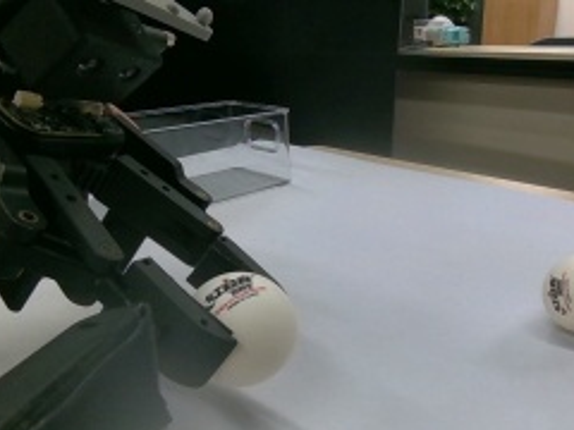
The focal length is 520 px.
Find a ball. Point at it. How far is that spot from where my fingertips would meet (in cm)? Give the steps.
Where the fingertips would meet: at (401, 316), depth ≈ 11.2 cm
Ball: at (247, 328), depth ≈ 16.6 cm
Forward = object depth − fingertip depth = 16.6 − 11.2 = 5.4 cm
Right of the fingertips ≈ -4.5 cm
Down from the fingertips ≈ 0.7 cm
Total distance = √(forward² + right² + down²) = √(5.4² + (-4.5)² + 0.7²) = 7.1 cm
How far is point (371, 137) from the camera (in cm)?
130.7
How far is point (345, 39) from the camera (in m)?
1.141
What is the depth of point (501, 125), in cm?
164.4
